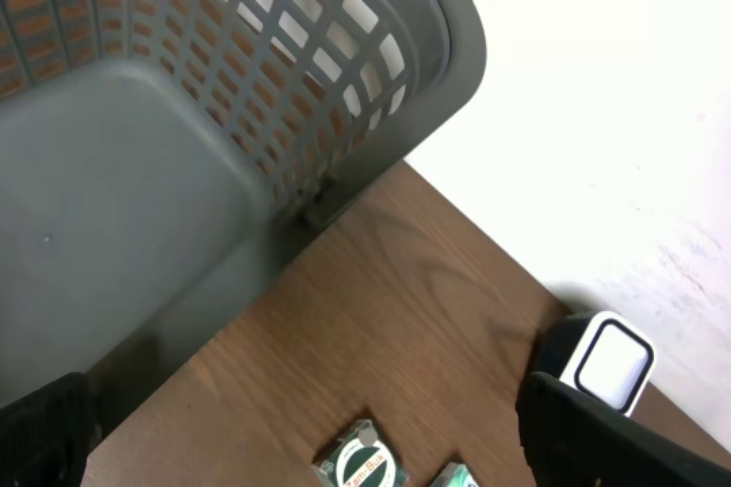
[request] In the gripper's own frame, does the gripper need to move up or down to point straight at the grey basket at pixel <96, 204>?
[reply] down
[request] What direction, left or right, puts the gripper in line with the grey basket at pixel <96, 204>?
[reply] left
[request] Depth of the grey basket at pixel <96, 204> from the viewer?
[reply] 36.7 cm
